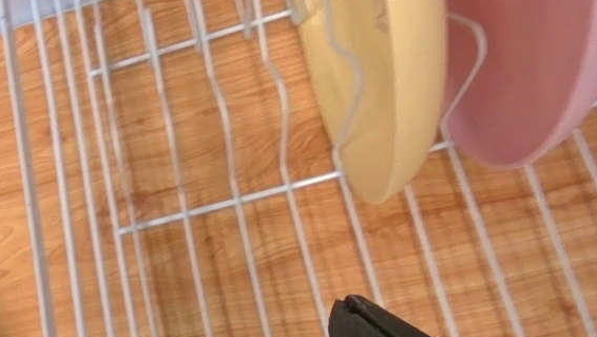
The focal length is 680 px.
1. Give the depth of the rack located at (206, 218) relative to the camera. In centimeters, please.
40 centimetres
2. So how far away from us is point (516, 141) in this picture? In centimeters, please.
32 centimetres
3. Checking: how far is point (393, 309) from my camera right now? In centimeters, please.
38 centimetres
